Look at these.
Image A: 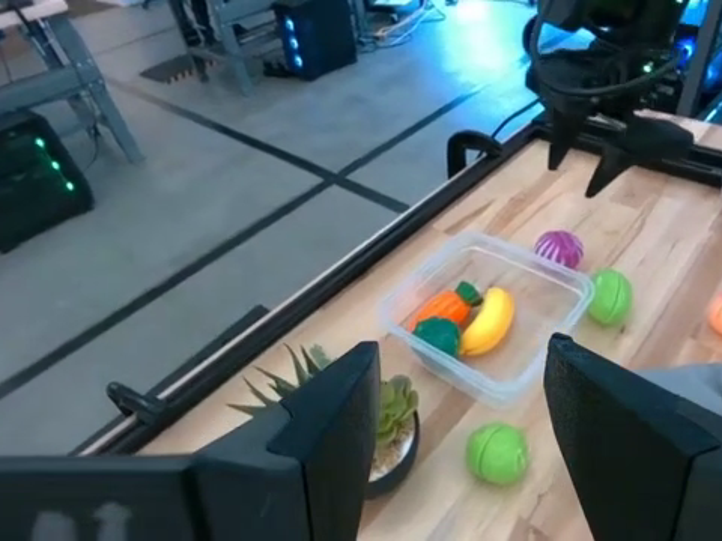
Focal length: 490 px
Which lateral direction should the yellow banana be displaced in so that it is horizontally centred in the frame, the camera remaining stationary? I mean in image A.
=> left
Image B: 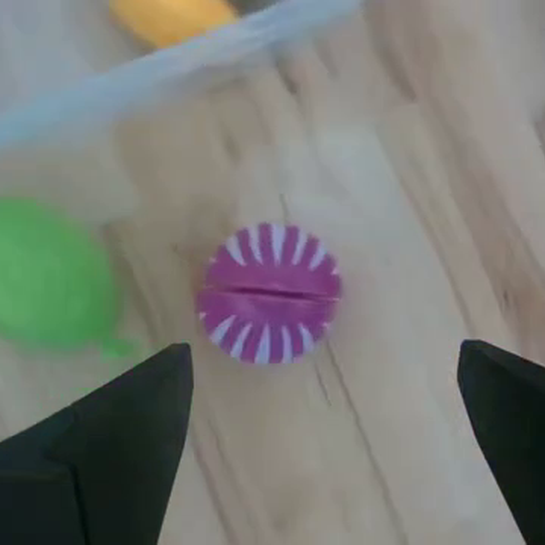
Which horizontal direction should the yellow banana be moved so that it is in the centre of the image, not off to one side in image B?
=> right
